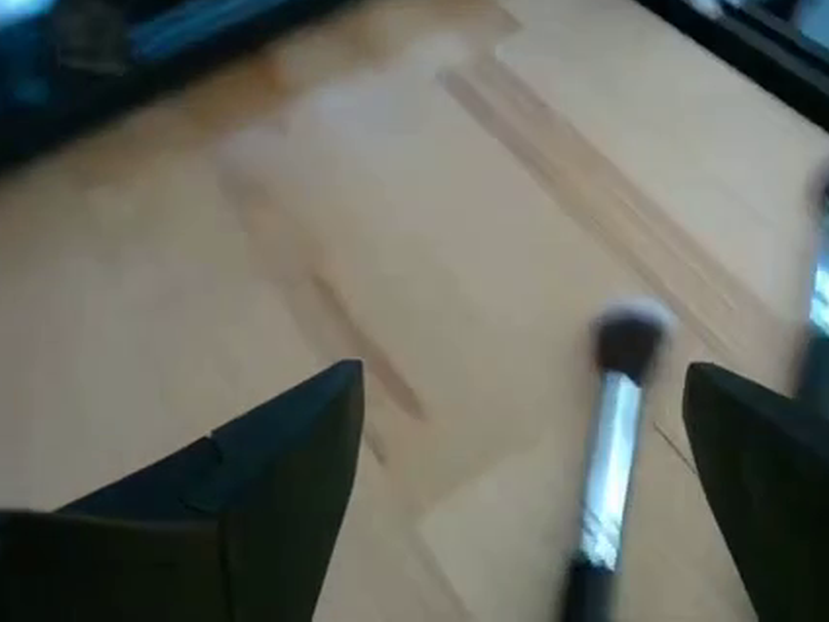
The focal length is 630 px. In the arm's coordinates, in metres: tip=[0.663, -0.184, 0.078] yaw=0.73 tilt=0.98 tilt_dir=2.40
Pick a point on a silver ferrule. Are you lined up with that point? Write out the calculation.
Silver ferrule: pixel (615, 443)
Going straight down, the gripper lands at: (551, 513)
Gap right in the picture ≈ 0.020 m
Gap up in the picture ≈ 0.016 m
Picture right, in the arm's axes = (cos(yaw), sin(yaw)) = (cos(0.73), sin(0.73)) = (0.745, 0.667)
Picture up, in the arm's axes = (-sin(yaw), cos(yaw)) = (-0.667, 0.745)
Move = gap right × picture right + gap up × picture up = 0.020 × (0.745, 0.667) + 0.016 × (-0.667, 0.745) = (0.004, 0.025) m
New position = tip + move = (0.663, -0.184) + (0.004, 0.025) = (0.667, -0.159) m
Distance to move = √(0.004² + 0.025²) = 0.025 m
Lined up (within 0.02 m)? 0.025 ≥ 0.02, so no
